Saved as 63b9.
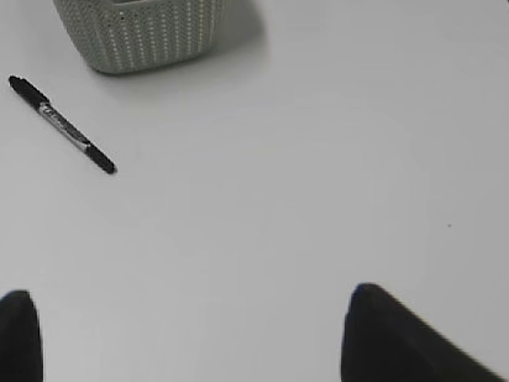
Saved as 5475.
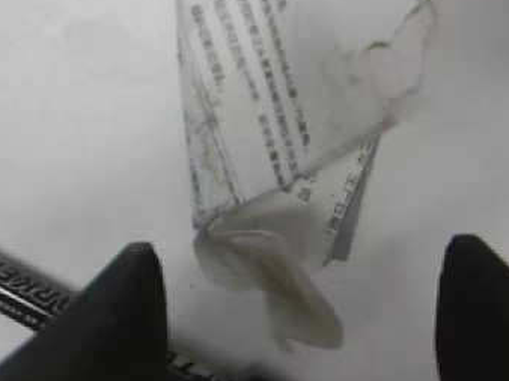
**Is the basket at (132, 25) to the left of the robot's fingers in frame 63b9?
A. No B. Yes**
B

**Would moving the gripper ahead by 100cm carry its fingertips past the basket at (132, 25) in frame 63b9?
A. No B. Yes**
B

